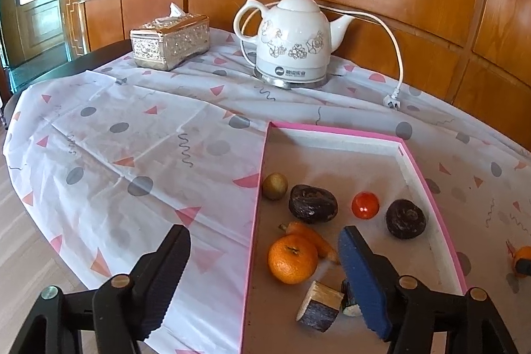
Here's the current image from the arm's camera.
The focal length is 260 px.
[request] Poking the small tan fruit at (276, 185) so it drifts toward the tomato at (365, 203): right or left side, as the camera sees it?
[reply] Left.
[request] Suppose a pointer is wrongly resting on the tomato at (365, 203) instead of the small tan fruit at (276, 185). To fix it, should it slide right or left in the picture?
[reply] Left.
